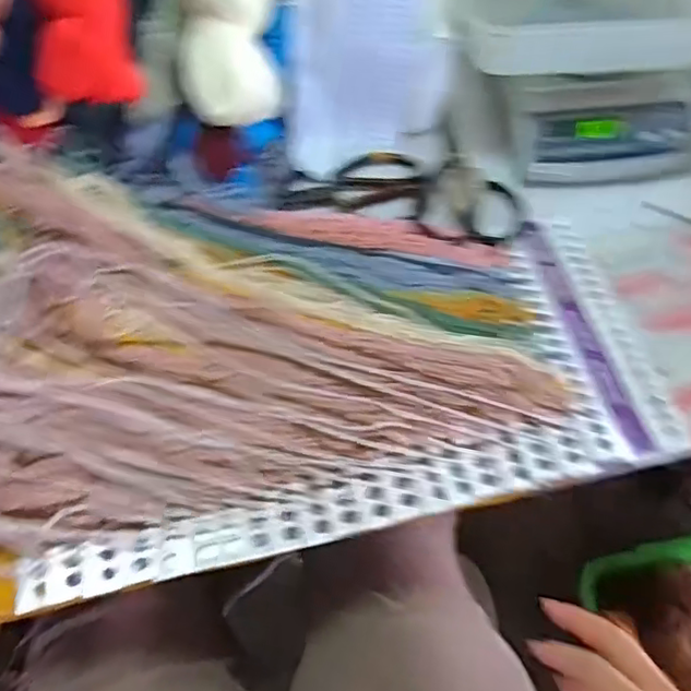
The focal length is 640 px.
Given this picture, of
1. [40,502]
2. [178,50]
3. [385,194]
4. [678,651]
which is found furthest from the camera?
[678,651]

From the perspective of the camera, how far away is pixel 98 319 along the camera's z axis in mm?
527

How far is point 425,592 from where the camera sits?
590 mm

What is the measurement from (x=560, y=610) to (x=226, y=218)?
1.350 feet

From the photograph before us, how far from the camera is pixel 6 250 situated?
543 millimetres

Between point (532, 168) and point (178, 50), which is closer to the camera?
point (178, 50)

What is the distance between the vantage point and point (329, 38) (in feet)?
1.972

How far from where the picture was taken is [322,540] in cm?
49.0

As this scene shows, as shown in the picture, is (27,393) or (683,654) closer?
(27,393)

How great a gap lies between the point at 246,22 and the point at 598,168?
0.382 m

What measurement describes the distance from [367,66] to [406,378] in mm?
323

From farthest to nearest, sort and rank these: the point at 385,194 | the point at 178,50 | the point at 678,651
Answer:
the point at 678,651
the point at 385,194
the point at 178,50

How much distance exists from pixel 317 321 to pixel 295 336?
0.075 ft

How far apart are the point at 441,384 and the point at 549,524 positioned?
916 mm

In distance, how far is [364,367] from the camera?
20.86 inches

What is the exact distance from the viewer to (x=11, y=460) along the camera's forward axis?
0.500 metres

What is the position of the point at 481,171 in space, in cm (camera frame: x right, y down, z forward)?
(14.0, -17.9, 65.5)

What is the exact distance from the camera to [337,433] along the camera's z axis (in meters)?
0.513

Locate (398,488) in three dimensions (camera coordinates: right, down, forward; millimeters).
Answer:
(40, 107, 501)

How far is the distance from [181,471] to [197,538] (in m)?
0.051

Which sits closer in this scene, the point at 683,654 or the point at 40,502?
the point at 40,502

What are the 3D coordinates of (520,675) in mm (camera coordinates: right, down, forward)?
(155, 292, 610)

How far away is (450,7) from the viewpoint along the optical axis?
61.4 centimetres
